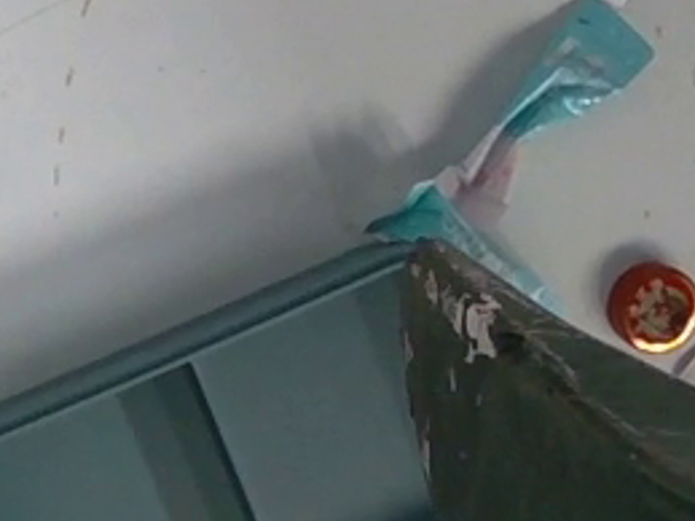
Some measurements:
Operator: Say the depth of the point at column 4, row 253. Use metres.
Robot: 0.299 metres
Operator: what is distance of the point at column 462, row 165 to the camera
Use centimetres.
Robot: 32.5 centimetres
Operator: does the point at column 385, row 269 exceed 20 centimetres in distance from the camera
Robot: yes
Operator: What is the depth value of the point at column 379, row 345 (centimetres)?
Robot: 33.3 centimetres
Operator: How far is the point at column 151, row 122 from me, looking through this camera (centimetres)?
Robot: 30.3 centimetres
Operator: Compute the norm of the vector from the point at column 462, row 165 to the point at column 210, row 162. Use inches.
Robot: 2.7 inches
